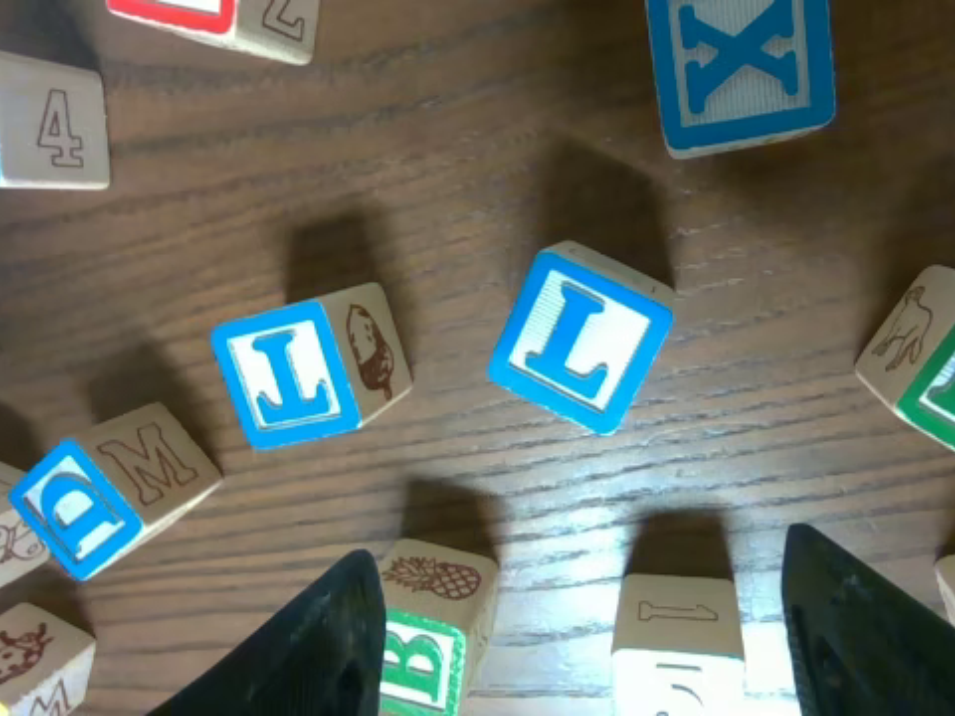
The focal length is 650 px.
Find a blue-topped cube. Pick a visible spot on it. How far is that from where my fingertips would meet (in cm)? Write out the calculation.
Where the fingertips would meet: at (561, 592), depth ≈ 9.5 cm
Blue-topped cube: at (589, 325), depth ≈ 12.9 cm
Forward = object depth − fingertip depth = 12.9 − 9.5 = 3.4 cm
Right of the fingertips ≈ 0.6 cm
Down from the fingertips ≈ -4.1 cm
Total distance = √(forward² + right² + down²) = √(3.4² + 0.6² + (-4.1)²) = 5.4 cm
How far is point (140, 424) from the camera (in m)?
0.177
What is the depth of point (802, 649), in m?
0.087
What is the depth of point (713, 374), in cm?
15.8
